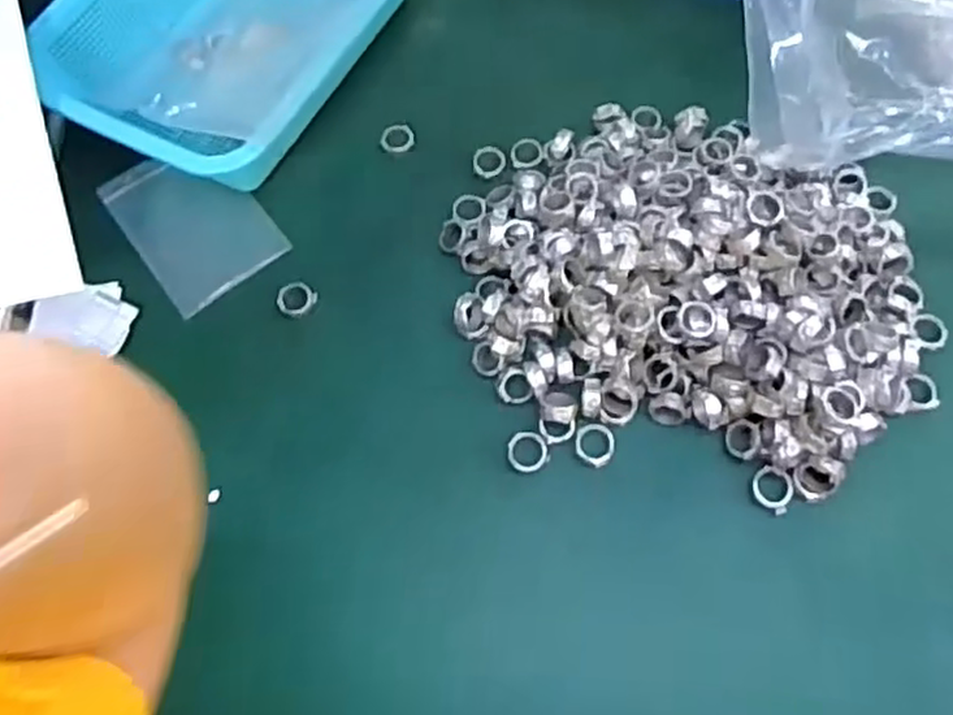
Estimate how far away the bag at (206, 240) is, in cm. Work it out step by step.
Opposite edges: (144, 161), (233, 288)
Actual span ≈ 10.3 cm
Span in the image = √((233 - 144)² + (288 - 161)²) = 155 px
Focal length ≈ 820 px
Distance from the camera = focal length × actual span / span in the image = 820 × 10.3 / 155 = 54.5 cm
